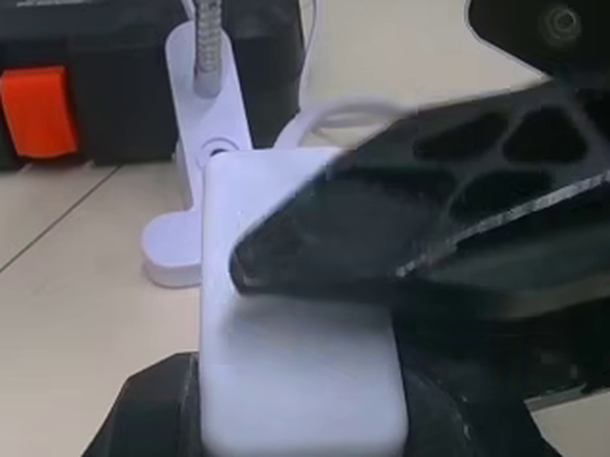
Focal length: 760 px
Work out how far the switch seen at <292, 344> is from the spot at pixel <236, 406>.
Straight line: 9 millimetres.
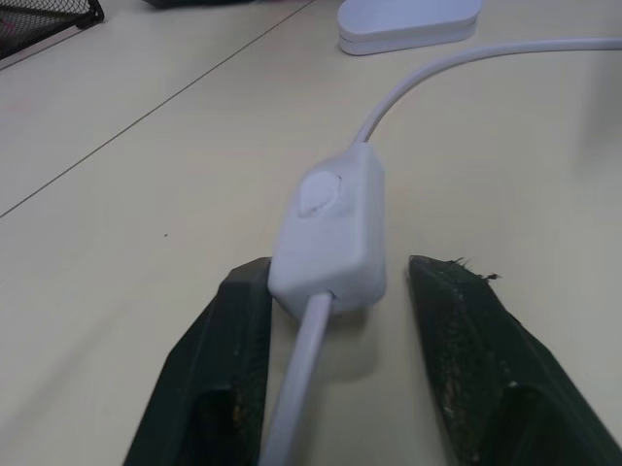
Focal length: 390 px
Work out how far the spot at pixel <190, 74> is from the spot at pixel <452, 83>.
Straight line: 139 millimetres.
